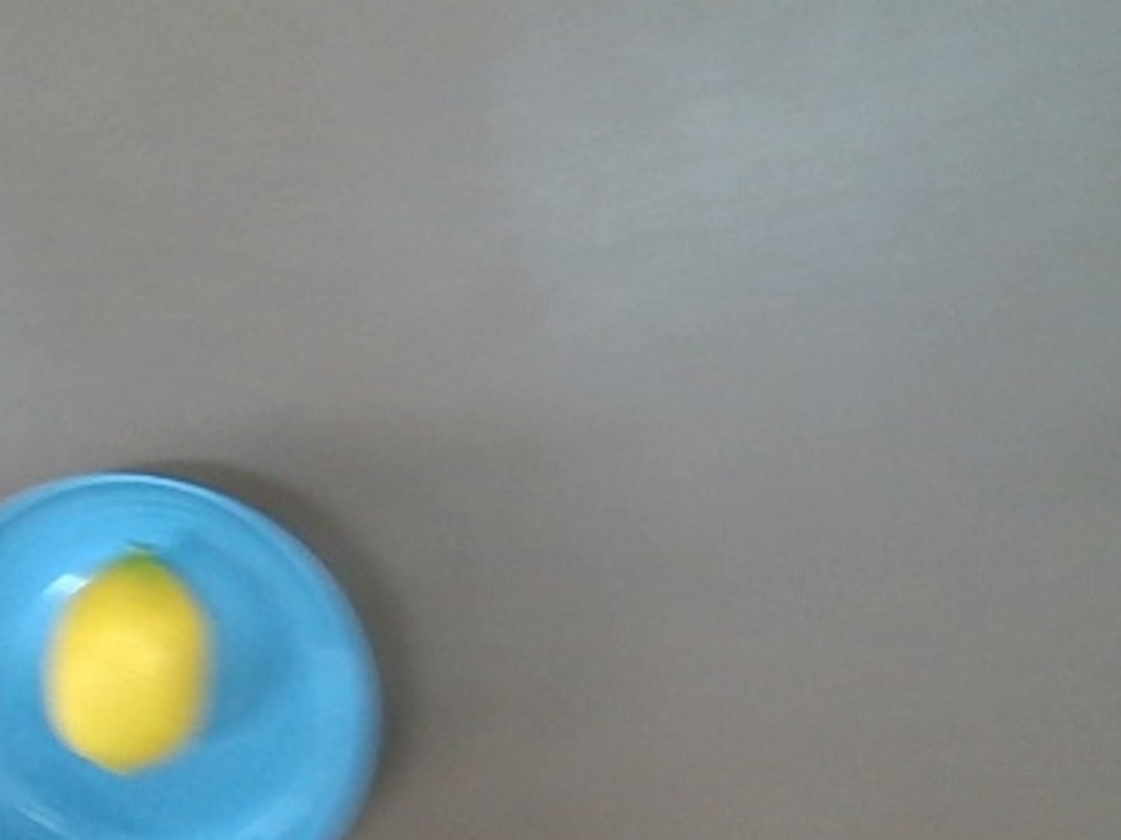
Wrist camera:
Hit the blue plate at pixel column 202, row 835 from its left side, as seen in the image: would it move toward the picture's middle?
yes
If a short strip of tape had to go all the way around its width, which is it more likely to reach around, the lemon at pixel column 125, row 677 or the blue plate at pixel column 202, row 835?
the lemon
